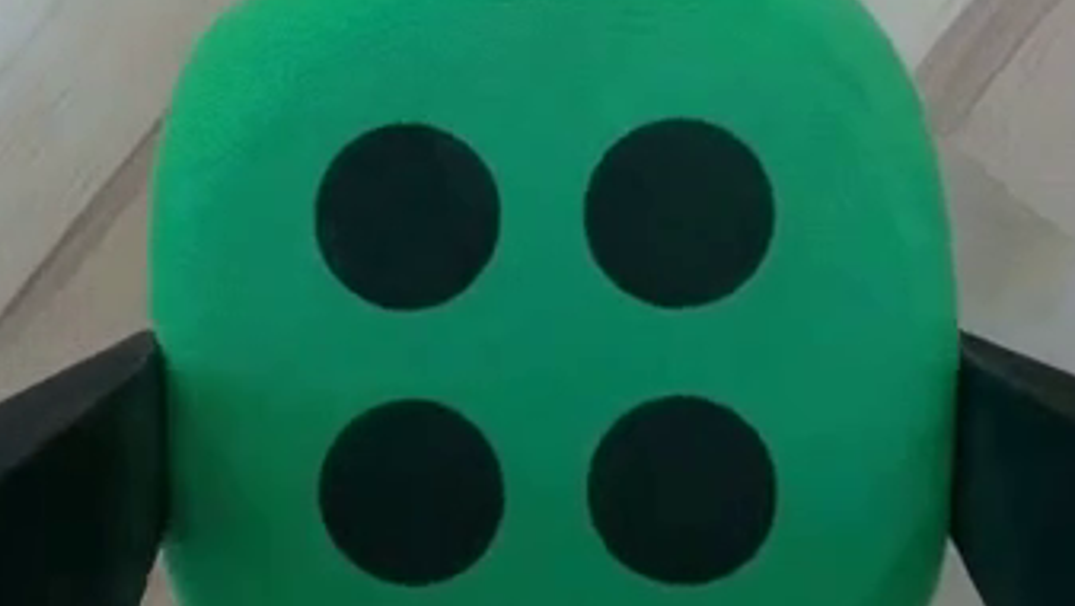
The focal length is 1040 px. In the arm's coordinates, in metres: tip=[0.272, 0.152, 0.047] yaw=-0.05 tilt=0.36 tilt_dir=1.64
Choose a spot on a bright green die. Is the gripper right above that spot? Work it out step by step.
Bright green die: pixel (547, 339)
Spot straight below the gripper: (557, 366)
Offset right in the picture ≈ -0.002 m
Offset up in the picture ≈ 0.005 m
Picture right, in the arm's axes = (cos(yaw), sin(yaw)) = (cos(-0.05), sin(-0.05)) = (0.999, -0.050)
Picture up, in the arm's axes = (-sin(yaw), cos(yaw)) = (0.050, 0.999)
Move = offset right × picture right + offset up × picture up = -0.002 × (0.999, -0.050) + 0.005 × (0.050, 0.999) = (-0.002, 0.005) m
Goal = tip + move = (0.272, 0.152) + (-0.002, 0.005) = (0.270, 0.157) m
Length of the move = √((-0.002)² + 0.005²) = 0.005 m
Lined up (within 0.02 m)? 0.005 < 0.02, so yes
